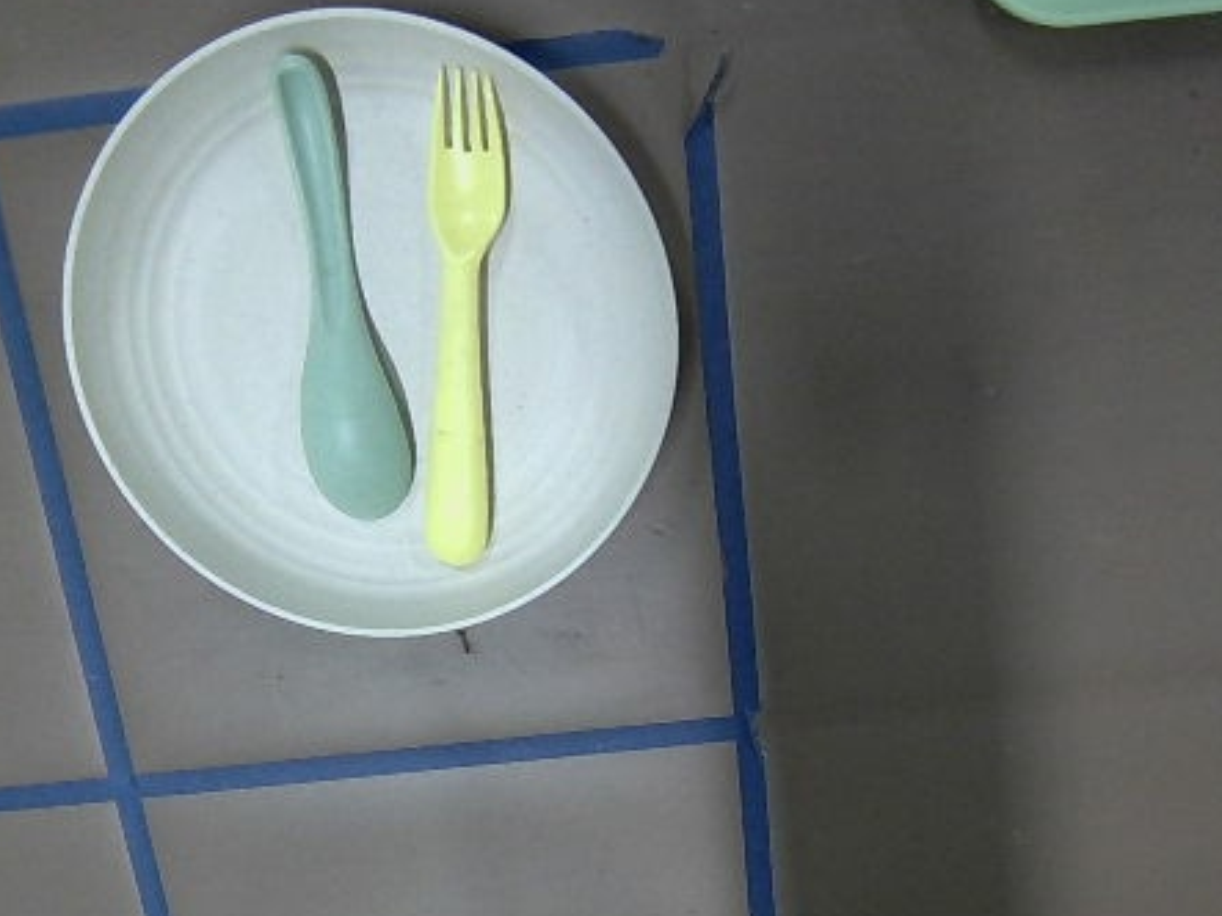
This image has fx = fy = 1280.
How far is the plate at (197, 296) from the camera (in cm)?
42.0
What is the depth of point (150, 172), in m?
0.417
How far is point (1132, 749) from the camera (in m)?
0.481
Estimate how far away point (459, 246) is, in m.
0.422
